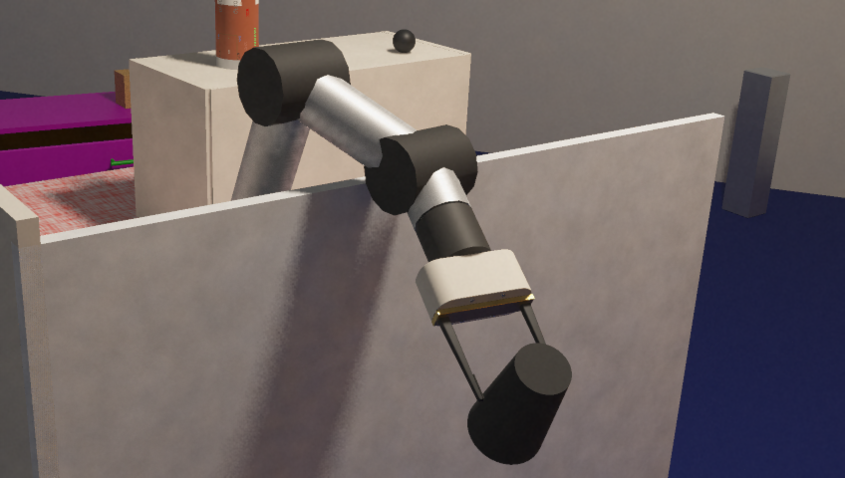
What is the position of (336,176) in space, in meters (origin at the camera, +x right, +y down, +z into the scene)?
(-0.139, -0.101, 1.748)

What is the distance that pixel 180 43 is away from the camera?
5111 millimetres

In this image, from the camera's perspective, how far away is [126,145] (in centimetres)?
278.8

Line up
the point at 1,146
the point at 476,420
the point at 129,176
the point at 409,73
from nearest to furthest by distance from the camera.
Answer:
the point at 476,420 < the point at 409,73 < the point at 129,176 < the point at 1,146

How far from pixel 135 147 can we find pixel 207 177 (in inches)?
8.64

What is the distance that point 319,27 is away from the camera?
4901 millimetres

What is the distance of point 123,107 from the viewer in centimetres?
302.0

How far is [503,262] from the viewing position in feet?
3.507

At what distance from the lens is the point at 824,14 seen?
4320mm

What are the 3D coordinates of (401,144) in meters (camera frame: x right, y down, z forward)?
(-0.022, -0.096, 1.100)

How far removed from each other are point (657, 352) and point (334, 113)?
74.8cm

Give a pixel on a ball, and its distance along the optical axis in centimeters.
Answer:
(404, 41), 182.4 centimeters

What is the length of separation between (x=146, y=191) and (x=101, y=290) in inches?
28.84

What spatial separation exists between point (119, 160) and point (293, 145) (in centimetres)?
174.0

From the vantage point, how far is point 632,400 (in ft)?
5.388

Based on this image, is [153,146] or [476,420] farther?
[153,146]

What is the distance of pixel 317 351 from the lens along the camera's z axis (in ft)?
4.010

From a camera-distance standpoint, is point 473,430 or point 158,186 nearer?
point 473,430
